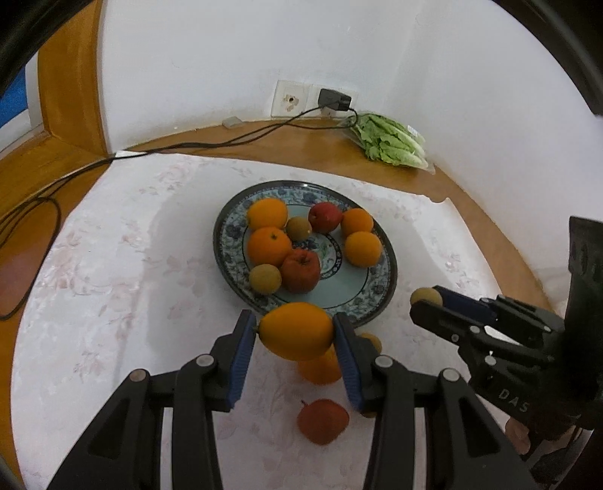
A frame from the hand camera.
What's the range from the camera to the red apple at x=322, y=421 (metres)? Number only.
0.11
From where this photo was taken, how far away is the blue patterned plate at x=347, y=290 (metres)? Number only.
0.20
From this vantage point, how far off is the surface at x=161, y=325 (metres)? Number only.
0.15
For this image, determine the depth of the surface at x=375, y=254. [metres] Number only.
0.20
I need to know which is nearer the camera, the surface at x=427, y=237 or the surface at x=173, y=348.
surface at x=173, y=348
